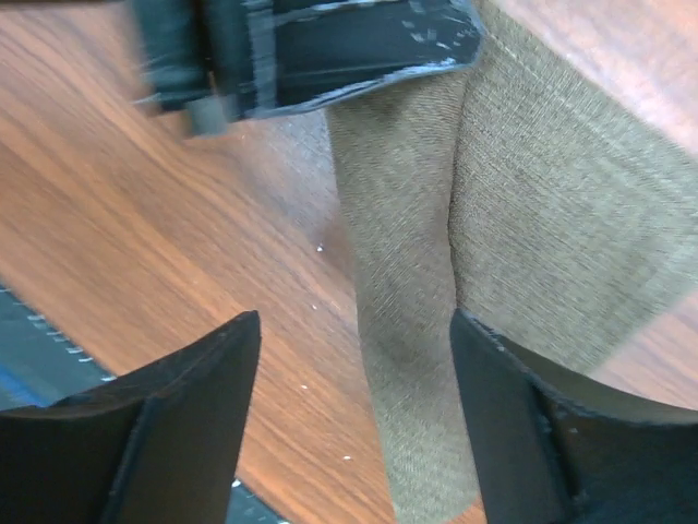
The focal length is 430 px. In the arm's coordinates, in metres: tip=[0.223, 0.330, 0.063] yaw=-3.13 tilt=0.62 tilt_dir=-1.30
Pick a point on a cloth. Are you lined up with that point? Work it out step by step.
Cloth: at (505, 195)
Spot straight below the gripper: (365, 296)
Gap right in the image ≈ 0.053 m
Gap up in the image ≈ 0.038 m
Image right, in the arm's axes = (cos(yaw), sin(yaw)) = (cos(-3.13), sin(-3.13)) = (-1.000, -0.012)
Image up, in the arm's axes = (-sin(yaw), cos(yaw)) = (0.012, -1.000)
Move = gap right · image right + gap up · image up = 0.053 · (-1.000, -0.012) + 0.038 · (0.012, -1.000) = (-0.053, -0.039) m
Target = tip + move = (0.223, 0.330) + (-0.053, -0.039) = (0.170, 0.291) m
Distance to move = √((-0.053)² + (-0.039)²) = 0.066 m
Lined up (within 0.02 m)? 0.066 ≥ 0.02, so no
